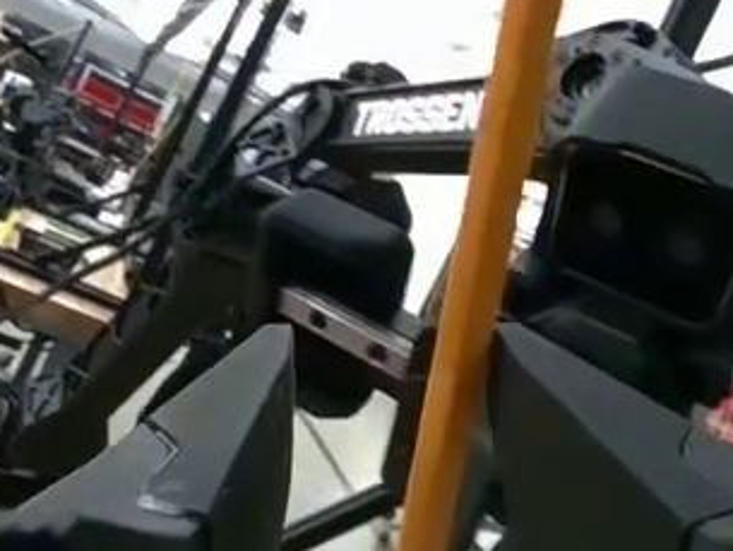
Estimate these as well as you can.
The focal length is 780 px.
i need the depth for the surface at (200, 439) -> roughly 71 mm
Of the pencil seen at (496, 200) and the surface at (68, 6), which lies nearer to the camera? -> the pencil seen at (496, 200)
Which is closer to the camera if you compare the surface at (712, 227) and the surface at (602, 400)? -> the surface at (602, 400)
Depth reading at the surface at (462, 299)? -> roughly 101 mm
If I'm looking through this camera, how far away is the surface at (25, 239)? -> roughly 1746 mm
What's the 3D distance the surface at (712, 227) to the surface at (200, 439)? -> roughly 133 mm
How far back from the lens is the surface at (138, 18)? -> roughly 4732 mm
